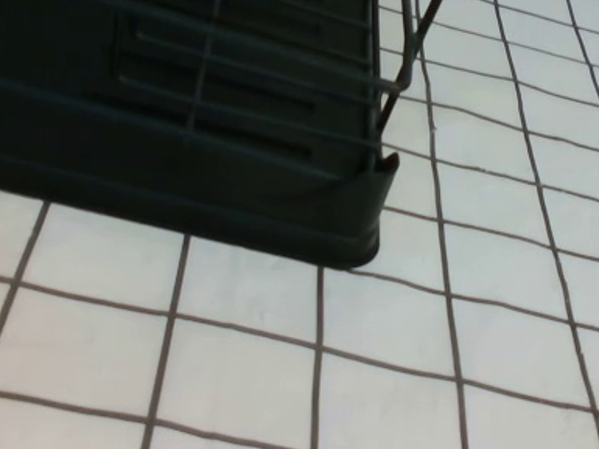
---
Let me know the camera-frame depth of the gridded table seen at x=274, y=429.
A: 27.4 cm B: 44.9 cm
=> A
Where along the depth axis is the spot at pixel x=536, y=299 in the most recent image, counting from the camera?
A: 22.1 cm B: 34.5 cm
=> B
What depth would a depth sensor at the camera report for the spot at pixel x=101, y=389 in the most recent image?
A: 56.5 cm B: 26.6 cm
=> B
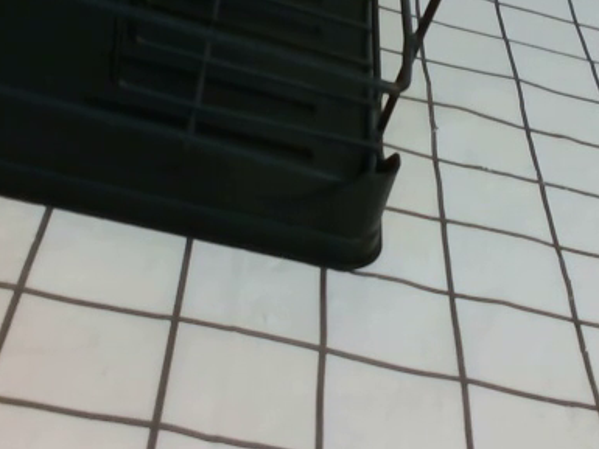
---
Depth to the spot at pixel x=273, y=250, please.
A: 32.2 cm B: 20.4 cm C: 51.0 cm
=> A
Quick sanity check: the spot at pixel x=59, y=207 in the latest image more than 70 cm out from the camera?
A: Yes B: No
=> B
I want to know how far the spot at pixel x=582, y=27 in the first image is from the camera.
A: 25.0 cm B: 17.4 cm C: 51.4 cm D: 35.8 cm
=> C
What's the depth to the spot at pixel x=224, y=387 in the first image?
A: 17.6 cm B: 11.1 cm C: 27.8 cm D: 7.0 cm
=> C
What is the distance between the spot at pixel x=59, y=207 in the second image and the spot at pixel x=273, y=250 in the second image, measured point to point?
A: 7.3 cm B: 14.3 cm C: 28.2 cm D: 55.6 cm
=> A
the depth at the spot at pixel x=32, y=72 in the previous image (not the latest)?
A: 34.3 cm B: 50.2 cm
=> A
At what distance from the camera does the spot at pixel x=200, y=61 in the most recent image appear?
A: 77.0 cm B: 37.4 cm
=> B
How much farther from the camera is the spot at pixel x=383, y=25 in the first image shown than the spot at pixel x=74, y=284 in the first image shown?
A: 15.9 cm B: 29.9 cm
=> A
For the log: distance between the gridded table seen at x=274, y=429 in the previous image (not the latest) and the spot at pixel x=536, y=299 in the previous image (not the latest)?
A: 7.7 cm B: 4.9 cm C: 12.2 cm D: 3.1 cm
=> C
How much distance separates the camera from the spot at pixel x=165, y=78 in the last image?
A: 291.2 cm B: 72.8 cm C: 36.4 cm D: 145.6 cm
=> C
